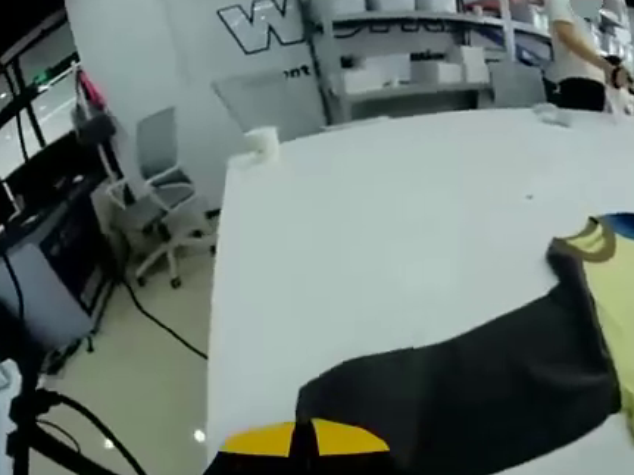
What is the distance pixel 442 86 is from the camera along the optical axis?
76.81 inches

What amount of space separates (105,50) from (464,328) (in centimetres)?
257.9

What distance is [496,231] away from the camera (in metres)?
0.349

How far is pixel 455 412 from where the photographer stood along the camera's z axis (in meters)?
0.179

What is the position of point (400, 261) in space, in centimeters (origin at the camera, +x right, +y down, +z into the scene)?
(9.3, 2.5, 33.8)

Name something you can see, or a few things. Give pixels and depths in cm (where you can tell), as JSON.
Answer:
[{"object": "garment", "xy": [487, 391], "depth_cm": 18.4}, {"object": "person", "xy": [584, 38]}, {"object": "white table", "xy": [414, 237], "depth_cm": 37.0}, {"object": "black tripod", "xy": [47, 444]}, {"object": "white cup", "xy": [262, 143], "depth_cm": 71.2}, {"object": "grey office chair", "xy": [166, 193], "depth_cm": 174.9}]

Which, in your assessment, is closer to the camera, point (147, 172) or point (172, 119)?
point (172, 119)

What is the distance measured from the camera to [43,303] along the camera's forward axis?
124.1 centimetres

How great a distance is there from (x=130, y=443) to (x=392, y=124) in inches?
58.42

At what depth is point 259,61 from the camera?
7.033ft

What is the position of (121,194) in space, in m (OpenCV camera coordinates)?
(-1.268, -0.321, 1.753)

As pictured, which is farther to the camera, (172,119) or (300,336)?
(172,119)

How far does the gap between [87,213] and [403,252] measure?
2000 millimetres

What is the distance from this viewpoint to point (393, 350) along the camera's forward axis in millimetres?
241

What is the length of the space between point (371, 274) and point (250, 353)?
150 millimetres

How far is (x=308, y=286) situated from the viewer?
0.332 meters

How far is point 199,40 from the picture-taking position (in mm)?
1923

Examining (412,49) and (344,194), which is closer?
(344,194)
